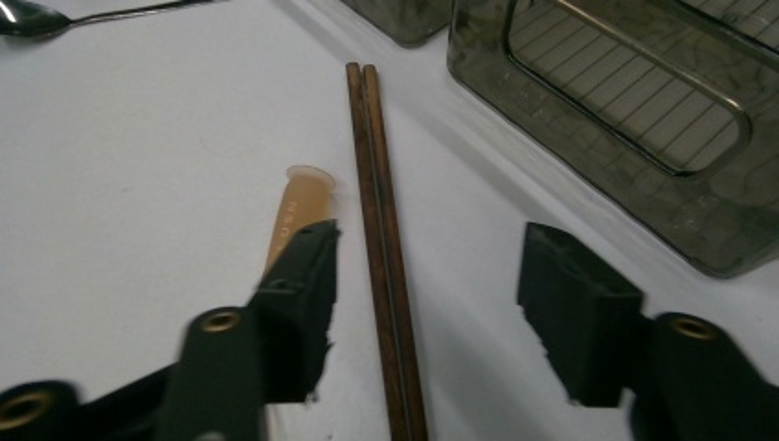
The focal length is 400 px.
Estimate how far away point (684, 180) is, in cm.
12.8
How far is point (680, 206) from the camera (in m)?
0.134
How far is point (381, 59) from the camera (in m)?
0.208
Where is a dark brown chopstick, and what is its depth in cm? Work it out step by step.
Pixel: (377, 197)
Edges: (368, 254), (400, 249)
Apparent size = sqrt((400 - 368)**2 + (254 - 249)**2) = 32 px
True size ~ 1.3 cm
Distance from the camera = focal length * true size / apparent size = 400 * 1.3 / 32 = 16.2 cm
